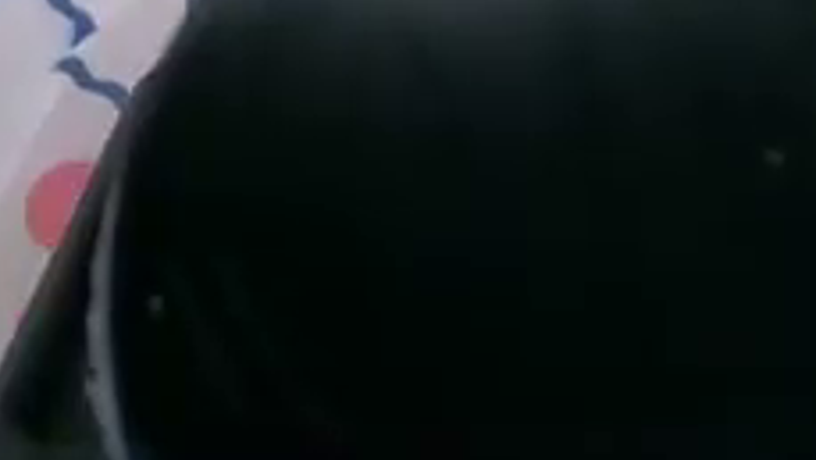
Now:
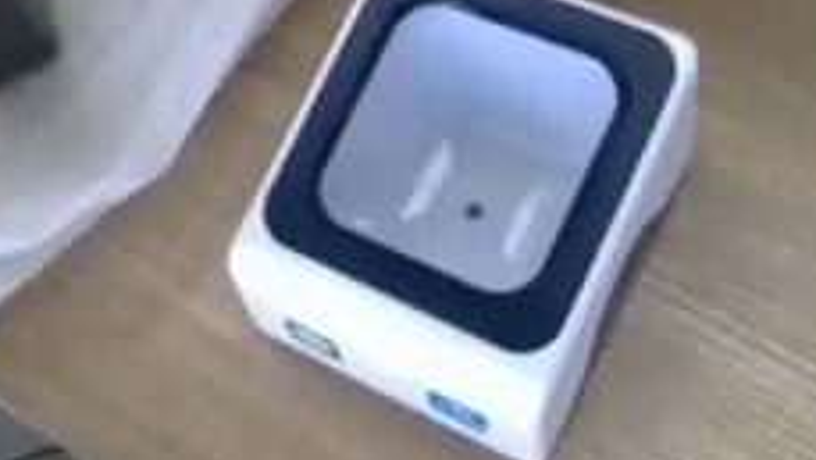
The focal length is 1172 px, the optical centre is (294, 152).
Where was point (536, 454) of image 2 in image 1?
out of view
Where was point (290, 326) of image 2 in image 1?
out of view
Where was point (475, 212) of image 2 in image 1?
out of view
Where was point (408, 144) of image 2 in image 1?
out of view
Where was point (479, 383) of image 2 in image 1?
out of view
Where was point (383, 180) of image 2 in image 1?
out of view
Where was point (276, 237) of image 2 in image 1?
out of view
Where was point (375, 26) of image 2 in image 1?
out of view
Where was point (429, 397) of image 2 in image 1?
out of view
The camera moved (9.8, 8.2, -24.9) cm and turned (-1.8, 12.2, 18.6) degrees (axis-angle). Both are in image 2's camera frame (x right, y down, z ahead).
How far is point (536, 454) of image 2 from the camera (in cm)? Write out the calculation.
Match in image 1: out of view, so can't triangulate
Estimated depth: about 31.8 cm
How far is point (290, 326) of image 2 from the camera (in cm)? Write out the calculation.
Match in image 1: out of view, so can't triangulate
Estimated depth: about 33.4 cm
